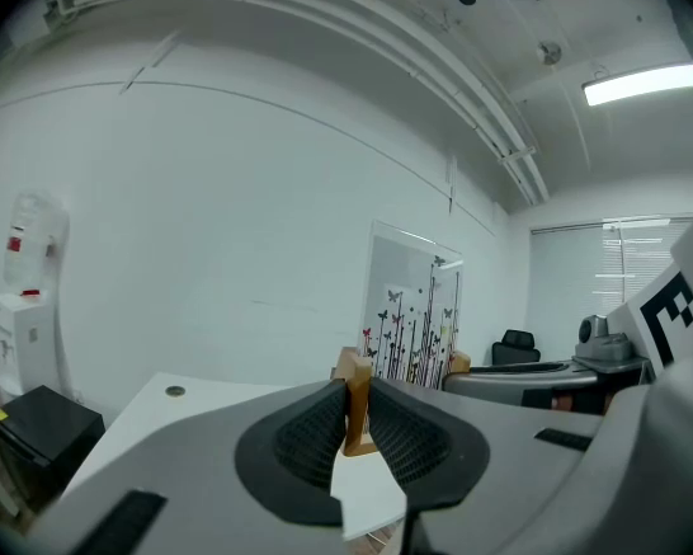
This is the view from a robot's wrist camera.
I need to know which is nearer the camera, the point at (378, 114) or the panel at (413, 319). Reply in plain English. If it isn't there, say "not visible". Checking the point at (378, 114) against the panel at (413, 319), the one with less depth is the panel at (413, 319).
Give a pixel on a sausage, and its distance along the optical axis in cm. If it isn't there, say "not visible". not visible
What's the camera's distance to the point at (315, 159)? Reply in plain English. The image puts the point at (315, 159) at a depth of 97.4 cm.
